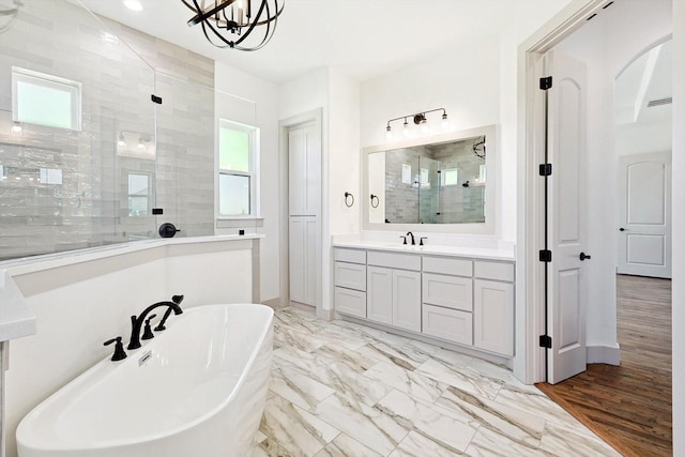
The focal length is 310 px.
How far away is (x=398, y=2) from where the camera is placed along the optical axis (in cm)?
259

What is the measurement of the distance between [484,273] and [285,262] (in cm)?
256

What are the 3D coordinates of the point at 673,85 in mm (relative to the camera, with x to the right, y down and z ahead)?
(1287, -557, 1216)

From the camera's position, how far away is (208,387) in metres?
1.99

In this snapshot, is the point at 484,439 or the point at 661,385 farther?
the point at 661,385

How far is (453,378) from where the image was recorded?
239 cm

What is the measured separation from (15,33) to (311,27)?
2.17 meters

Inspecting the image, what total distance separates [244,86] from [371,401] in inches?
145

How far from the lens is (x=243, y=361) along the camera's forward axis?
2203 mm

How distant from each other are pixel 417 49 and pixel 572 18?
1.69 m

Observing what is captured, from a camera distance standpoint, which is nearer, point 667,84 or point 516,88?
point 516,88

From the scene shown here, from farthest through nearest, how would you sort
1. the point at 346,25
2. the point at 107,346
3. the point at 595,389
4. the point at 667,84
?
the point at 667,84 > the point at 346,25 > the point at 595,389 > the point at 107,346

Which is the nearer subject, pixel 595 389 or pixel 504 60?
pixel 595 389

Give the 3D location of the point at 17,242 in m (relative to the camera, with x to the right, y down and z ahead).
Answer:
(-1.41, 0.06, 1.36)

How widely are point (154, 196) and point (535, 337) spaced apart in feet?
10.6

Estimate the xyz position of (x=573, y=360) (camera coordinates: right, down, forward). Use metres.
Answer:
(1.76, 1.01, 2.39)

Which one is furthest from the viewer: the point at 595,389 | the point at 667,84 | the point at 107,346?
the point at 667,84

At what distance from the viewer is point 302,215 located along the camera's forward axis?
4.09 meters

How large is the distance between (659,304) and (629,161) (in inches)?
132

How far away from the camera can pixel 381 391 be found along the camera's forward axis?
2.22 metres

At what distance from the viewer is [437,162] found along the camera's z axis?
3523 millimetres

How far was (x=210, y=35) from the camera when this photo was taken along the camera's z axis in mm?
3109

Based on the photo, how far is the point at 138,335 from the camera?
5.47 feet
